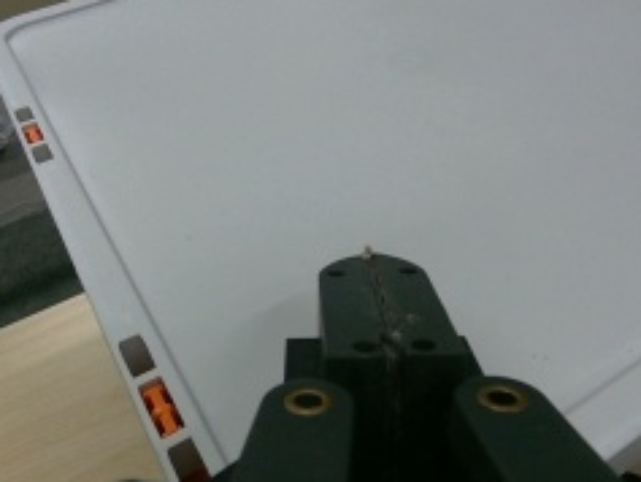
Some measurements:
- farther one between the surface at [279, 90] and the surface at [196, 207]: The surface at [279, 90].
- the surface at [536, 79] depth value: 18.5 cm.
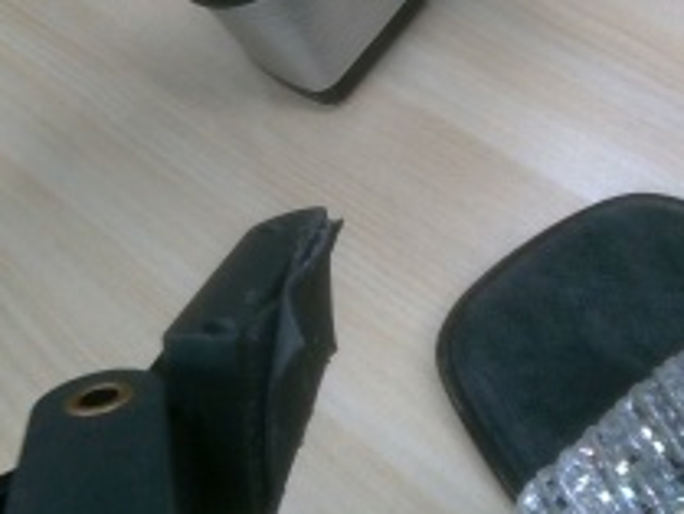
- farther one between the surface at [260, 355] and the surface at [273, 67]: The surface at [273, 67].
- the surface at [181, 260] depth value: 21.0 cm.
